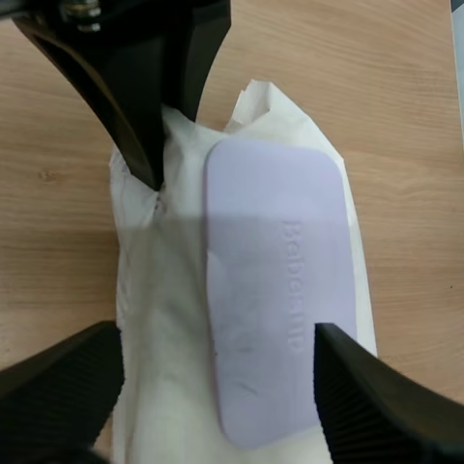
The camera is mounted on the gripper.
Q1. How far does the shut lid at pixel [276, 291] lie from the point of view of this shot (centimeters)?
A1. Its depth is about 14.4 centimeters.

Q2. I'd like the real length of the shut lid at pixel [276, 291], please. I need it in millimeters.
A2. Probably 115 millimeters.

